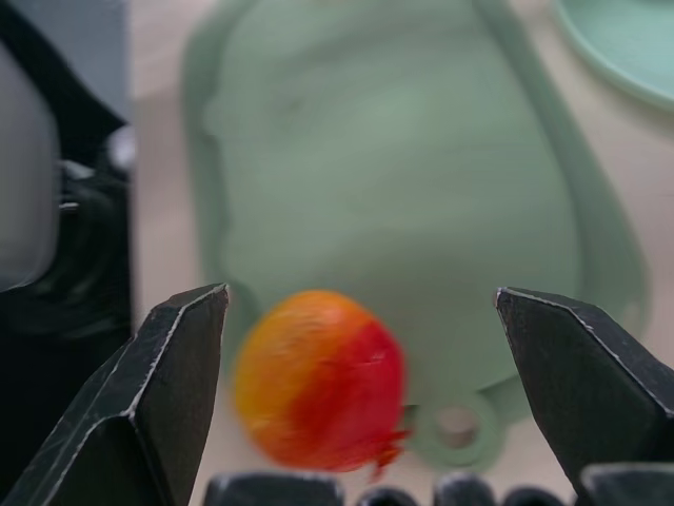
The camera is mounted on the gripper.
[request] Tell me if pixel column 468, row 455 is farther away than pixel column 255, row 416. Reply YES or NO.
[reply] YES
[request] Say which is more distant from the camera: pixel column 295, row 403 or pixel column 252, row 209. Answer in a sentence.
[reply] Comparing pixel column 295, row 403 with pixel column 252, row 209, the object at greater depth is pixel column 252, row 209.
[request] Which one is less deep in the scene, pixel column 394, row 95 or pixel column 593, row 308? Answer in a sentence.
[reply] In the depth comparison of pixel column 394, row 95 and pixel column 593, row 308, the closer one is pixel column 593, row 308.
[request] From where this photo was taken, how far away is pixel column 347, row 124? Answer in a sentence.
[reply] The distance between the lens and pixel column 347, row 124 is 238 mm.
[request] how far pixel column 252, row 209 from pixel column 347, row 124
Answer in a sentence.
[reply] Pixel column 252, row 209 and pixel column 347, row 124 sit about 72 mm from each other.
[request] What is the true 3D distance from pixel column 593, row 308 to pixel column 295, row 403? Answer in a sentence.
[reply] From pixel column 593, row 308 to pixel column 295, row 403 it is 96 mm.
